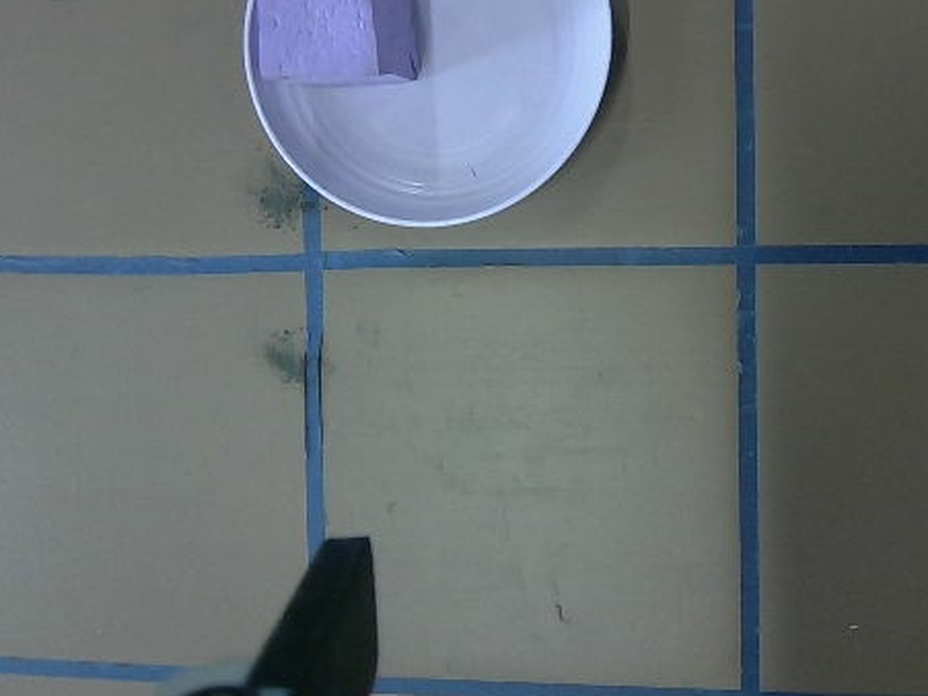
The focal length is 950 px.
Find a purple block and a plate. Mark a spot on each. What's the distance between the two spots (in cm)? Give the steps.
Purple block: at (334, 17), depth ≈ 46.5 cm
Plate: at (443, 149), depth ≈ 52.1 cm
Difference across the image ≈ 7.5 cm
Depth difference = 52.1 - 46.5 = 5.6 cm
Distance = √(difference across the image² + depth difference²) = √(7.5² + 5.6²) = 9.4 cm
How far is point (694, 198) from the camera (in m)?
0.509
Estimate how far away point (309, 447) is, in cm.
53.3
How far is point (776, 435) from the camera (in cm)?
50.4
